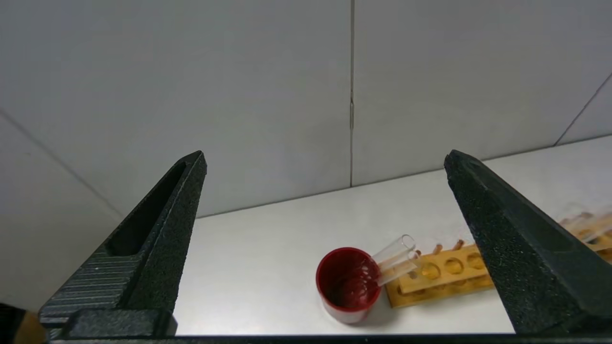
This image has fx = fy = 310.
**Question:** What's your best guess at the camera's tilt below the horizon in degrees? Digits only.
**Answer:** 52

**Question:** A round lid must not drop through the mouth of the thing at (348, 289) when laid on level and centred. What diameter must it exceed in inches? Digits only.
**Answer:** 2.9

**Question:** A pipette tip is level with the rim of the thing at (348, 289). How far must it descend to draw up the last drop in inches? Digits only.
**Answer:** 3.3

